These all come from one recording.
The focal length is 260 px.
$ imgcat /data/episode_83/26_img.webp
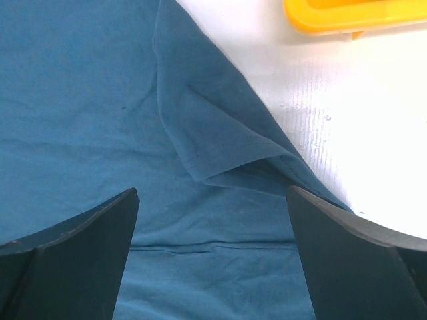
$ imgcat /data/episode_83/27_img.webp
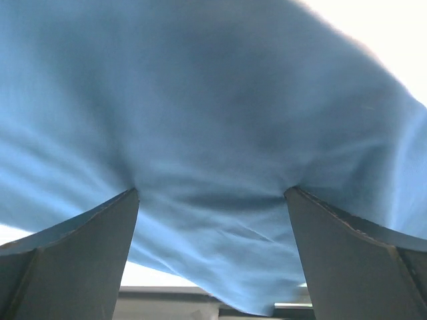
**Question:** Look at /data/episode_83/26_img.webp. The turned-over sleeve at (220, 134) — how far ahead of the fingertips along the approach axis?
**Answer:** I'd say 56 millimeters.

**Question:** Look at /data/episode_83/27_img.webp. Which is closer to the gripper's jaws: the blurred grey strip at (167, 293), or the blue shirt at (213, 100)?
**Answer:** The blue shirt is closer.

